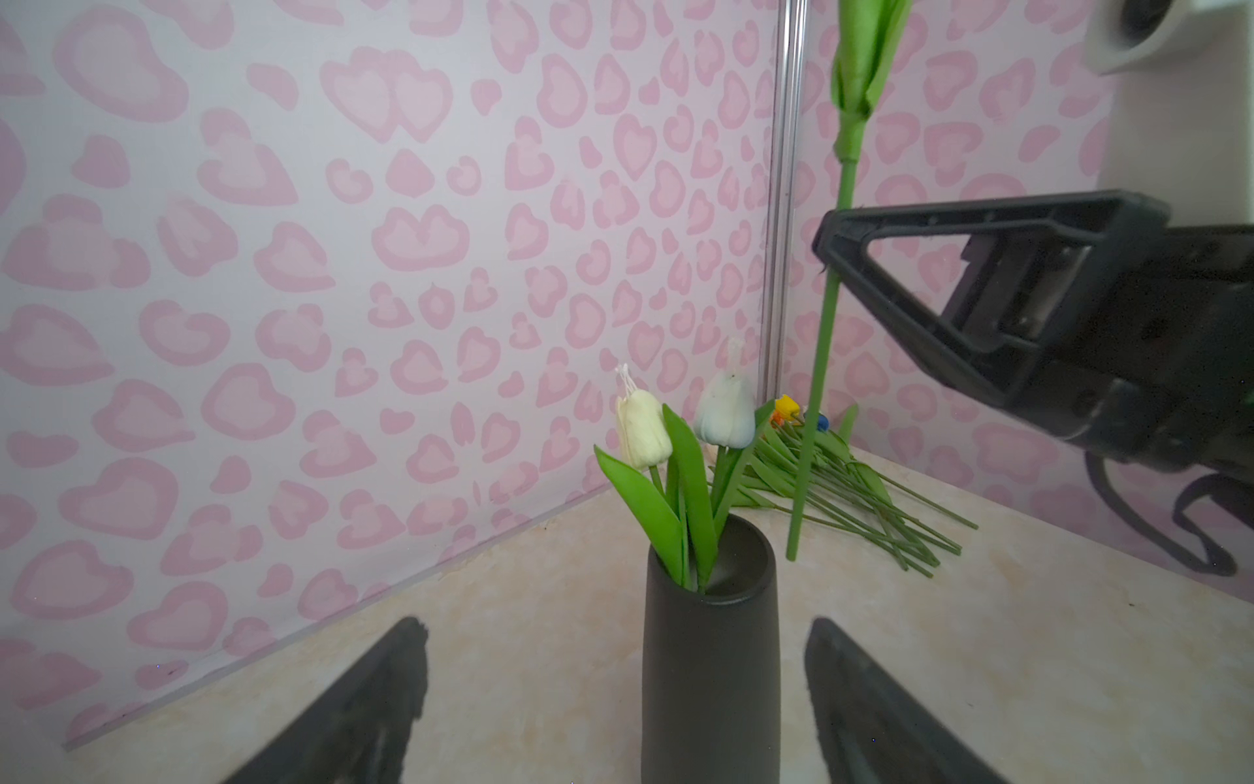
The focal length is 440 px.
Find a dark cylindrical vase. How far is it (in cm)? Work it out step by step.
Pixel: (712, 635)
Endpoints: (643, 649), (779, 649)
Span in the image = 779 − 643 = 136 px
True span ≈ 7.6 cm
Depth = focal length × true span / span in the image = 440 × 7.6 / 136 = 24.6 cm
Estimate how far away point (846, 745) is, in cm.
8.0
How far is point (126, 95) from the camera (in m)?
0.34
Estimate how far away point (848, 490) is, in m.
0.61
